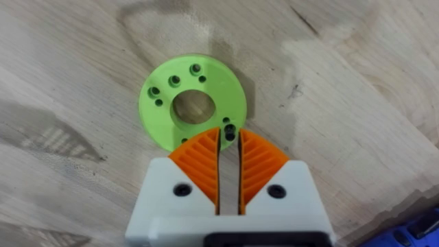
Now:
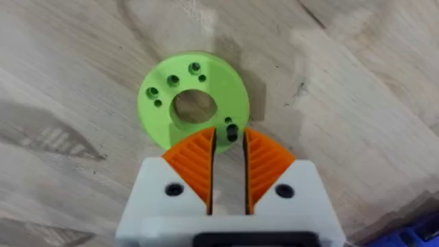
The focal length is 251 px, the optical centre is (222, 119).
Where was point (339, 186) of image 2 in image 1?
[333, 186]
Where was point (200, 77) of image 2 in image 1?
[200, 78]
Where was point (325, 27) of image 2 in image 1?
[317, 32]
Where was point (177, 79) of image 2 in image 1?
[178, 80]
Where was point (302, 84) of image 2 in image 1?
[297, 85]
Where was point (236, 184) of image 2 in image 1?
[233, 185]
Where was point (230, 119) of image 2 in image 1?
[228, 119]
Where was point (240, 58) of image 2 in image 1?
[237, 61]
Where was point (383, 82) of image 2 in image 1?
[372, 84]
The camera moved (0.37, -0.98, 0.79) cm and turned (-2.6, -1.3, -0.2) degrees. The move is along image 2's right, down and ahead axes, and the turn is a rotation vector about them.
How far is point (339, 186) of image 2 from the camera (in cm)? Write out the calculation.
Match in image 1: (333, 186)
Lens distortion: small
With the camera's turn undone = (333, 186) rotated by (2.6, 1.3, 0.2) degrees = (338, 175)
Disparity in y = 175 − 186 = -11 px
Pixels from centre = 175 − 119 = 56 px
Depth = (focal length × move down − pixels from centre × move ahead) / disparity = (251 × (-0.98) − 56 × 0.79) / (-11) = (-245.98 − 44.24) / (-11) = -290.22 / (-11) = 26.4 cm
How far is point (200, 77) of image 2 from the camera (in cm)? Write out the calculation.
Match in image 1: (200, 78)
Lens distortion: small
With the camera's turn undone = (200, 78) rotated by (2.6, 1.3, 0.2) degrees = (206, 66)
Disparity in y = 66 − 77 = -11 px
Pixels from centre = 66 − 119 = -53 px
Depth = (focal length × move down − pixels from centre × move ahead) / disparity = (251 × (-0.98) − (-53) × 0.79) / (-11) = (-245.98 − (-41.87)) / (-11) = -204.11 / (-11) = 18.6 cm
